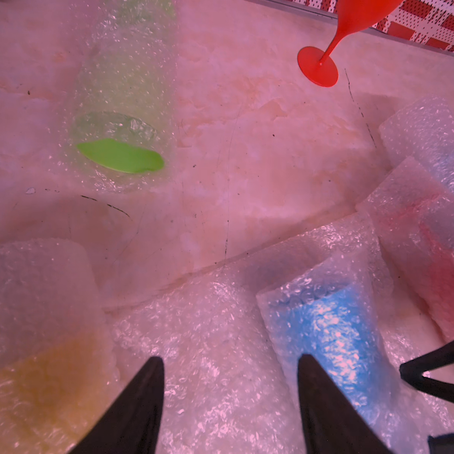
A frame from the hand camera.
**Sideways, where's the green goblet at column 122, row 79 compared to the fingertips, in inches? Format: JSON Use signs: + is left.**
{"left_in": 3.3}

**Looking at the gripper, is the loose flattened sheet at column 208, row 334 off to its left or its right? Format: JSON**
{"answer": "left"}

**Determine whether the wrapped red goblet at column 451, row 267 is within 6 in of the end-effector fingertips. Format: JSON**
{"answer": false}

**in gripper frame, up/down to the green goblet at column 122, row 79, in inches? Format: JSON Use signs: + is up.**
{"up_in": 3.7}

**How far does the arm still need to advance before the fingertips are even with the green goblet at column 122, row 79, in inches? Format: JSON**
{"answer_in": 6.4}

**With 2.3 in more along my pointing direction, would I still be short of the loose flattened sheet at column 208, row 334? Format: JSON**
{"answer": true}

